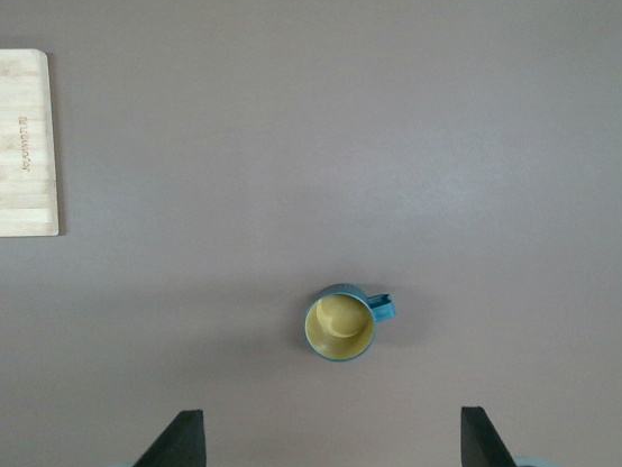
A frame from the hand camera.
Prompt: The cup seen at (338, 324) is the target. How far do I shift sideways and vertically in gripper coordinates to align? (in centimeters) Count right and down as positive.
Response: [-1.7, 7.9]

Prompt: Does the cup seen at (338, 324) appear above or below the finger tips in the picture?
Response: above

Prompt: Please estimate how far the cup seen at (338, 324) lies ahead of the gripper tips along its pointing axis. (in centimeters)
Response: 41.0

